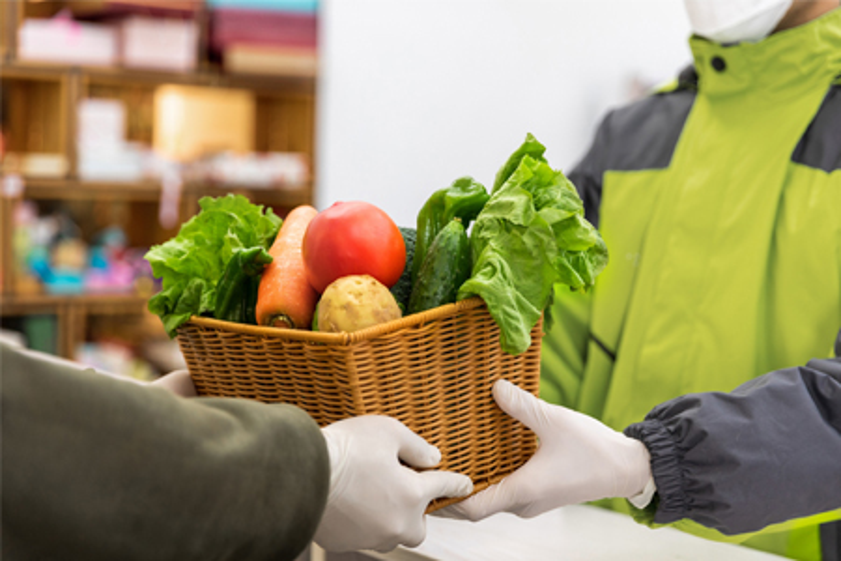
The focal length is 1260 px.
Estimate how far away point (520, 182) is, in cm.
111.6
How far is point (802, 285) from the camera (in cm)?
135.0
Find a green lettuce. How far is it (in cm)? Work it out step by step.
Pixel: (529, 245)
Opposite edges: (513, 354), (544, 148)
Size in the image = √((544 - 513)² + (354 - 148)²) = 208 px
Real size ≈ 18.0 cm
Depth = focal length · real size / size in the image = 1260 · 18.0 / 208 = 109.0 cm
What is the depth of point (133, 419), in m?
0.923
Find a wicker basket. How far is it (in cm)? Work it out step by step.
Pixel: (384, 380)
Opposite edges: (178, 339), (537, 391)
Size in the image = √((537 - 178)² + (391 - 339)²) = 363 px
Real size ≈ 31.1 cm
Depth = focal length · real size / size in the image = 1260 · 31.1 / 363 = 108.0 cm
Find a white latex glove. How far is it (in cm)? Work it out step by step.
Pixel: (559, 462)
Opposite edges: (436, 513), (645, 447)
Size in the image = √((645 - 436)² + (513 - 447)²) = 219 px
Real size ≈ 20.2 cm
Depth = focal length · real size / size in the image = 1260 · 20.2 / 219 = 116.2 cm
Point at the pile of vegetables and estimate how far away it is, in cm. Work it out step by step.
Pixel: (385, 255)
Opposite edges: (161, 277), (598, 236)
Size in the image = √((598 - 161)² + (277 - 236)²) = 439 px
Real size ≈ 38.6 cm
Depth = focal length · real size / size in the image = 1260 · 38.6 / 439 = 110.8 cm
